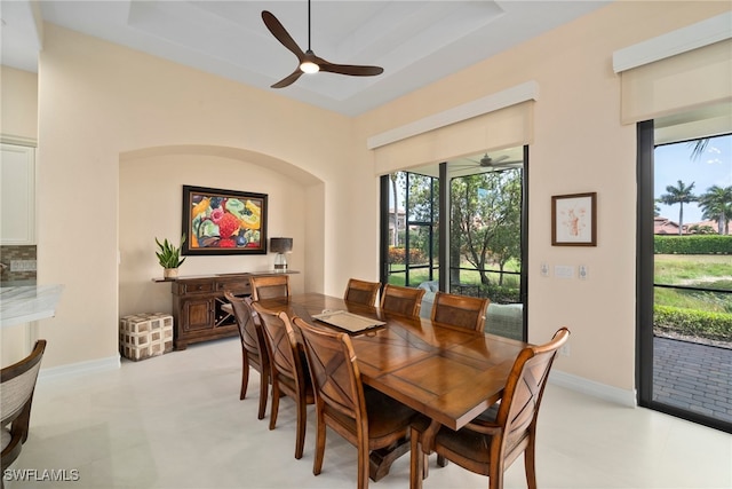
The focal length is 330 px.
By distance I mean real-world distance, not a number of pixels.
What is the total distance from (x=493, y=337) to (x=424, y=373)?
80 cm

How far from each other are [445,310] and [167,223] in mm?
3733

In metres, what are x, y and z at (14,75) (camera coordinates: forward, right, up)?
(3.45, -3.65, 1.75)

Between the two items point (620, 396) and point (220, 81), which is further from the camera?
point (220, 81)

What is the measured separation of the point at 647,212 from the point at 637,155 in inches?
18.6

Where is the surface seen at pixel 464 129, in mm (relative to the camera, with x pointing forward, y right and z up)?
(3861, 1149, 1328)

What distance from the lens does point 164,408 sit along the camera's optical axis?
2.65m

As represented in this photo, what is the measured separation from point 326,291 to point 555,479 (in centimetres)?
384

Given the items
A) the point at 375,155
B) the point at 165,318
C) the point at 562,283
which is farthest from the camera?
the point at 375,155

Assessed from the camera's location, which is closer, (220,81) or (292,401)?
(292,401)

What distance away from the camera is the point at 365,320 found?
8.26 ft

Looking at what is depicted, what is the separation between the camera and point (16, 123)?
3.40 m

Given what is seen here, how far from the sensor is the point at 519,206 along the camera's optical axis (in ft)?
11.9

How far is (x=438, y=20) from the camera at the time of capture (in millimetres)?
3527

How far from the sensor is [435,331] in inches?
89.2

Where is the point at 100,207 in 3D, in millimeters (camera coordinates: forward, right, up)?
(3414, -2730, 376)

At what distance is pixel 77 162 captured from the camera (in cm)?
329

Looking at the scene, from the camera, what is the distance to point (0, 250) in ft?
11.0

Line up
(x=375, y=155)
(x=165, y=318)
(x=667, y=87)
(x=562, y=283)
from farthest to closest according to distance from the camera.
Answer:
(x=375, y=155) > (x=165, y=318) > (x=562, y=283) > (x=667, y=87)

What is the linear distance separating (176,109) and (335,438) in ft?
12.7

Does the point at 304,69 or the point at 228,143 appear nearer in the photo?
the point at 304,69

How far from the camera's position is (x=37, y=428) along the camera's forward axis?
92.4 inches

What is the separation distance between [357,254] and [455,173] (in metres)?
2.00
